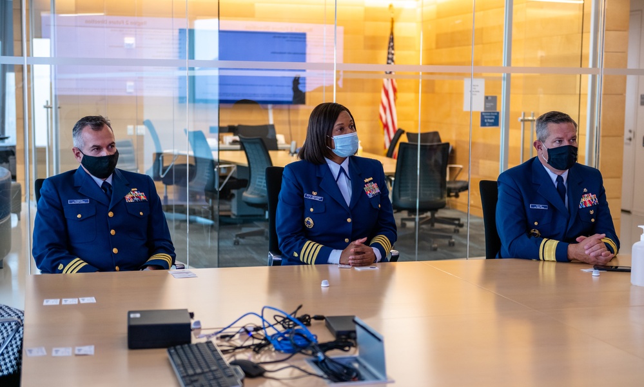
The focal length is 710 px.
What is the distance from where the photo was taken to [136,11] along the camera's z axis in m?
5.32

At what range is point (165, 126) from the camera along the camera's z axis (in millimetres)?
5504

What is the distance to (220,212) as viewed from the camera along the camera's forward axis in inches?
227

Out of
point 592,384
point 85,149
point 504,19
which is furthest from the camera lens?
point 504,19

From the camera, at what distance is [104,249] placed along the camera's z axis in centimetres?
321

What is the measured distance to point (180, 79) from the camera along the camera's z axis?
17.7 feet

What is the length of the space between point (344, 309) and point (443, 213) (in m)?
4.17

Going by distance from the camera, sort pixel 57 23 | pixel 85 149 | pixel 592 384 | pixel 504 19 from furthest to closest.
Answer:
pixel 504 19 > pixel 57 23 > pixel 85 149 > pixel 592 384

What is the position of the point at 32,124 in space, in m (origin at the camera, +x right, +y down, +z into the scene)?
(-2.08, -0.49, 5.13)

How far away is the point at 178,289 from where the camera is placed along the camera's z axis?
2.54 metres

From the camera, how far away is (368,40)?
5.86 m

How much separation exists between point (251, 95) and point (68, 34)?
1406 millimetres

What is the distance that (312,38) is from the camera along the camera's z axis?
5.70 meters

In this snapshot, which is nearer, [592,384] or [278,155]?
[592,384]

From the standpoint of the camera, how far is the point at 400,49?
6.00 m

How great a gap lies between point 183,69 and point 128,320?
12.2ft

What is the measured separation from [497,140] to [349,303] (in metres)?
4.27

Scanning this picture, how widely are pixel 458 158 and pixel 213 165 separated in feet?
7.13

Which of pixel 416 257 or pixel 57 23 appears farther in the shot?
pixel 416 257

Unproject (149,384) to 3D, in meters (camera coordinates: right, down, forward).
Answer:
(-0.40, 0.44, 1.64)

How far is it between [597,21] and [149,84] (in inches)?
156

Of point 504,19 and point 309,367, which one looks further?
point 504,19

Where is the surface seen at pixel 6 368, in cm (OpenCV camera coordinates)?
(-111, 61, 250)
